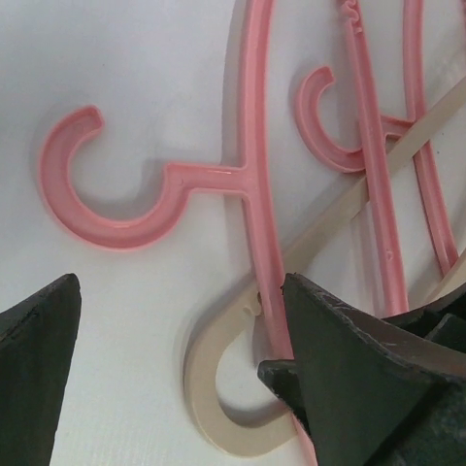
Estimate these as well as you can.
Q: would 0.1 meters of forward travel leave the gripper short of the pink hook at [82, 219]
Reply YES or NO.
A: NO.
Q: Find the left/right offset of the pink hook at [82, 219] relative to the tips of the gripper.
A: 5.1 centimeters left to line up with the pink hook at [82, 219].
